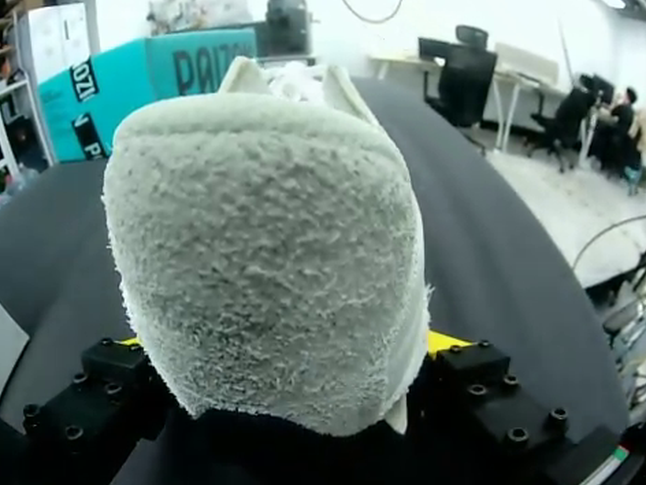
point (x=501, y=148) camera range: 7.8 ft.
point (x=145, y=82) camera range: 0.9 ft.
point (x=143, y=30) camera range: 7.5 ft.
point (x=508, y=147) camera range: 8.2 ft.
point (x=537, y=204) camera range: 5.5 ft.
